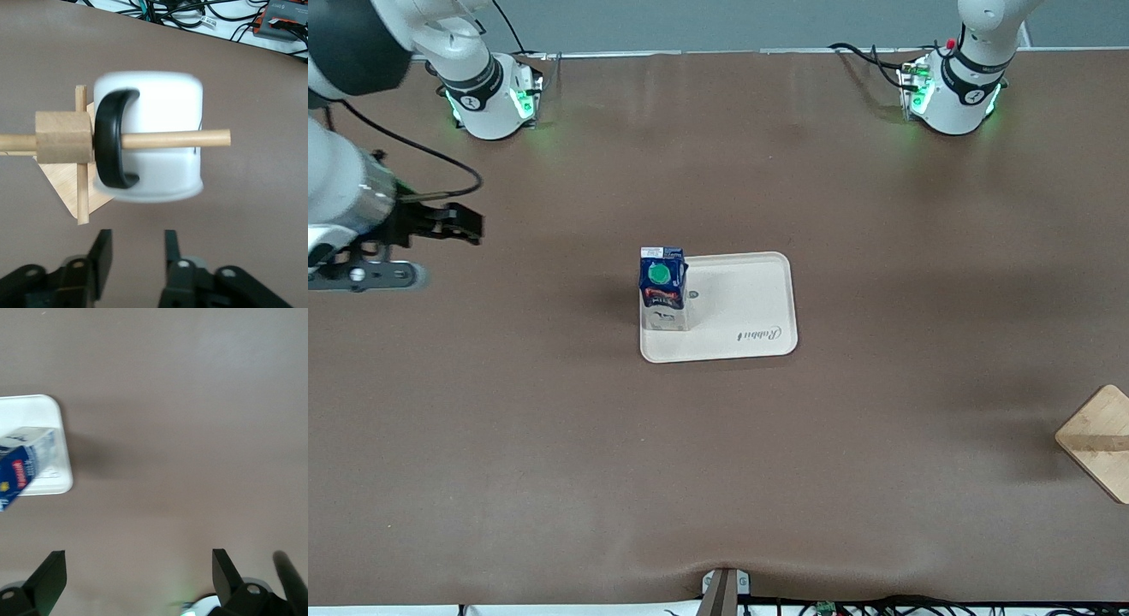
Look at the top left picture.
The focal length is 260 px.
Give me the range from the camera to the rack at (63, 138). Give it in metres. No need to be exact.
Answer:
Approximately 0.13 m
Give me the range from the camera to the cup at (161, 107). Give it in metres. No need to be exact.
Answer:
Approximately 0.18 m
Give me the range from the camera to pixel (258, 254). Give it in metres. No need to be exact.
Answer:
Approximately 0.51 m
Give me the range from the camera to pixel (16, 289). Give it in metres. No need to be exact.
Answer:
Approximately 0.10 m
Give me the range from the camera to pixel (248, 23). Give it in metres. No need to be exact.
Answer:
Approximately 0.52 m
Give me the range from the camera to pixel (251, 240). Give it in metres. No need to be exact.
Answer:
Approximately 0.51 m
